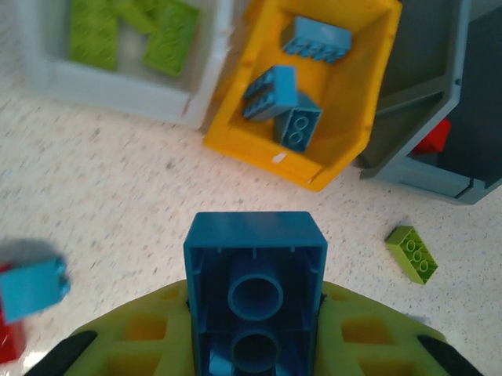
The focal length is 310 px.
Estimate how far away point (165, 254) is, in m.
0.263
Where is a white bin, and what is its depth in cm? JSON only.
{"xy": [118, 83], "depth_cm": 21.2}
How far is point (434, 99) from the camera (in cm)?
25.1
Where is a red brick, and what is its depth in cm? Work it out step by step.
Location: (434, 139)
Endpoints: (422, 154), (451, 126)
Span in the image = √((451 - 422)² + (154 - 126)²) = 40 px
Physical span ≈ 4.5 cm
Depth = focal length · physical span / span in the image = 310 · 4.5 / 40 = 34.9 cm
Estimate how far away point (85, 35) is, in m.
0.224
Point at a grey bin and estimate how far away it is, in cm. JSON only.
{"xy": [423, 177], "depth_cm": 30.5}
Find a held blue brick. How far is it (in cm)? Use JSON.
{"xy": [256, 259], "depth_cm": 7.2}
